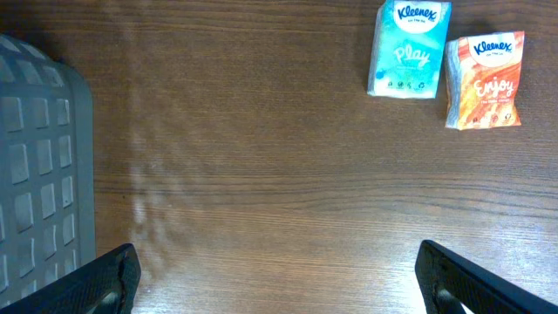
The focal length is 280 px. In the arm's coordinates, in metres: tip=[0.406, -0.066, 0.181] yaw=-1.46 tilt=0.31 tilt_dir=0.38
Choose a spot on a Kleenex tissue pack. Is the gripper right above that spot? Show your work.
Kleenex tissue pack: at (411, 21)
Going straight down, the gripper lands at: (295, 161)
Gap right in the picture: about 0.092 m
Gap up in the picture: about 0.122 m
Picture right, in the arm's axes = (cos(yaw), sin(yaw)) = (cos(-1.46), sin(-1.46)) = (0.111, -0.994)
Picture up, in the arm's axes = (-sin(yaw), cos(yaw)) = (0.994, 0.111)
Move = gap right * picture right + gap up * picture up = 0.092 * (0.111, -0.994) + 0.122 * (0.994, 0.111) = (0.131, -0.078) m
Goal = tip + move = (0.406, -0.066) + (0.131, -0.078) = (0.537, -0.144) m
Length of the move = sqrt(0.131^2 + (-0.078)^2) = 0.152 m
Lined up (within 0.02 m)? 0.152 >= 0.02, so no
